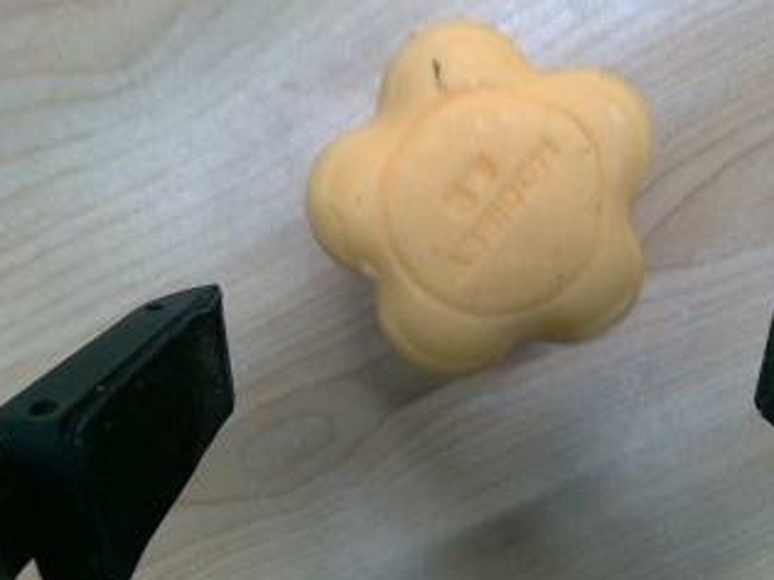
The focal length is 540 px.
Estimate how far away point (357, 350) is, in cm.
12.8
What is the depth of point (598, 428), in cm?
13.2
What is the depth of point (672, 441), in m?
0.132
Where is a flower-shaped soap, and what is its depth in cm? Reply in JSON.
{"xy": [470, 192], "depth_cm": 9.0}
